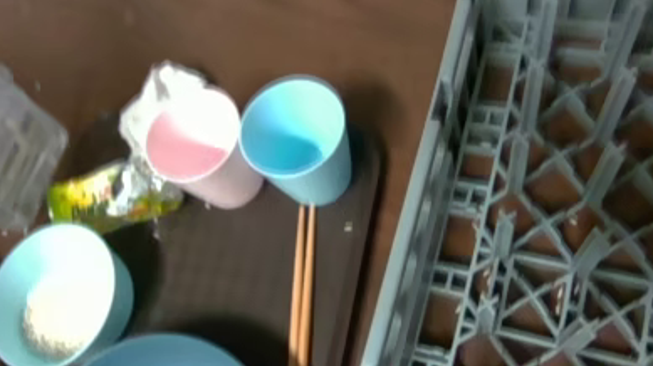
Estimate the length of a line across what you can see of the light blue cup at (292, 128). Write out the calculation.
Physical size ≈ 9.3 cm
Endpoints: (286, 78), (302, 203)
Size in the image = √((302 − 286)² + (203 − 78)²) = 126 px
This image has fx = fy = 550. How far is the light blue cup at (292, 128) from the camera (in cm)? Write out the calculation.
Depth = focal length × physical size / size in the image = 550 × 9.3 / 126 = 40.6 cm
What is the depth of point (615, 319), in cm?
35.1
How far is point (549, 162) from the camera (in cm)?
39.5
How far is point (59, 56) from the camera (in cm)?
58.7
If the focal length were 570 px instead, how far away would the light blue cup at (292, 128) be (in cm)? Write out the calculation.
Depth = focal length × physical size / size in the image = 570 × 9.3 / 126 = 42.1 cm
